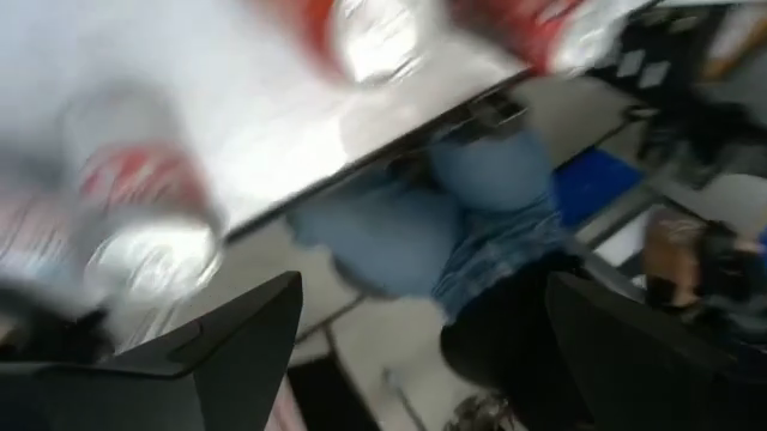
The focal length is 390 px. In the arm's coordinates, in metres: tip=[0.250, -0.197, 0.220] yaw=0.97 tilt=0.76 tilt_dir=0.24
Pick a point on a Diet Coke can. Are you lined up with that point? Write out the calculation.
Diet Coke can: pixel (150, 223)
Where the gripper would land if it went straight down: (193, 31)
Gap right in the picture ≈ -0.062 m
Gap up in the picture ≈ -0.024 m
Picture right, in the arm's axes = (cos(yaw), sin(yaw)) = (cos(0.97), sin(0.97)) = (0.565, 0.825)
Picture up, in the arm's axes = (-sin(yaw), cos(yaw)) = (-0.825, 0.565)
Move = gap right × picture right + gap up × picture up = -0.062 × (0.565, 0.825) + (-0.024) × (-0.825, 0.565) = (-0.015, -0.065) m
Target = tip + move = (0.250, -0.197) + (-0.015, -0.065) = (0.235, -0.262) m
Distance to move = √((-0.015)² + (-0.065)²) = 0.067 m
Lined up (within 0.02 m)? 0.067 ≥ 0.02, so no
